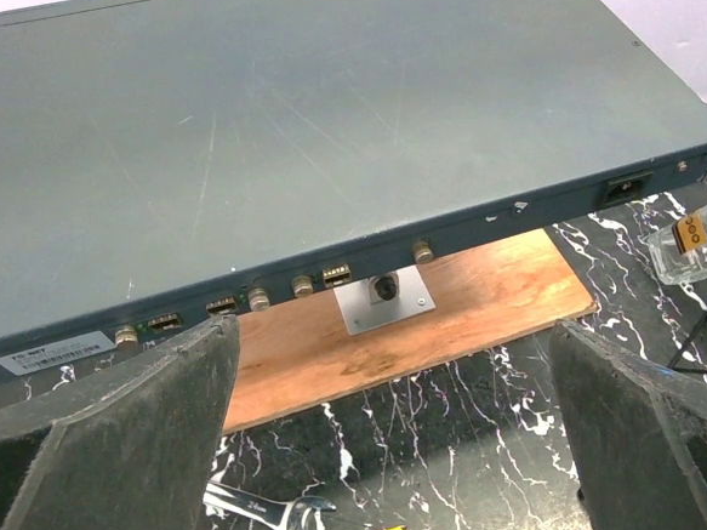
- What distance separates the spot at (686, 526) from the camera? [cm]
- 7.5 cm or so.
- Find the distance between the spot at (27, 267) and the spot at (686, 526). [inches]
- It's about 11.5 in.
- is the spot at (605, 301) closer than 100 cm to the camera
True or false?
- true
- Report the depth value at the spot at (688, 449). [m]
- It's about 0.075 m away.
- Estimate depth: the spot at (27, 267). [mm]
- 273 mm.
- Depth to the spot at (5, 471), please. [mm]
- The depth is 65 mm.
